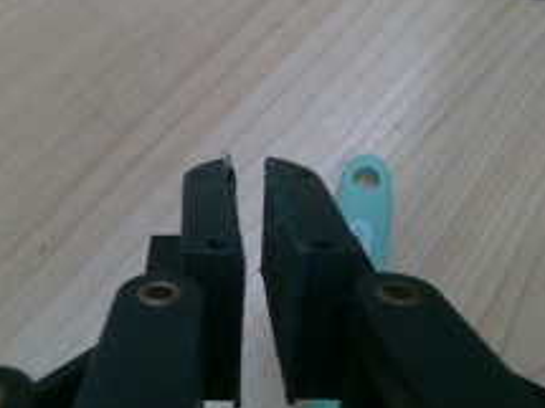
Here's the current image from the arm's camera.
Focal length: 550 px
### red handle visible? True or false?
False.

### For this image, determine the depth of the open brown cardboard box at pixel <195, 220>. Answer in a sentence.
I can't find the open brown cardboard box in this picture.

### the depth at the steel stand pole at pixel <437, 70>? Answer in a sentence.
The camera can't see the steel stand pole from here.

### What's the depth of the teal handle at pixel <363, 181> in this frame? Tell me briefly.
Estimated at 7.0 inches.

